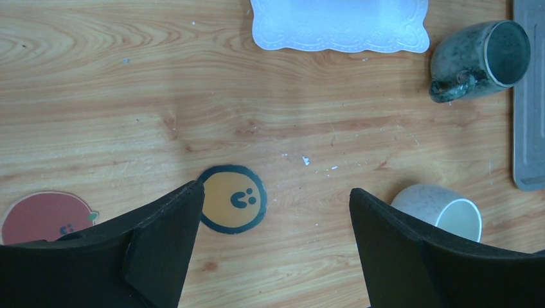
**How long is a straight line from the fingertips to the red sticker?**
0.265m

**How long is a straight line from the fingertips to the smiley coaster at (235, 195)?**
0.191m

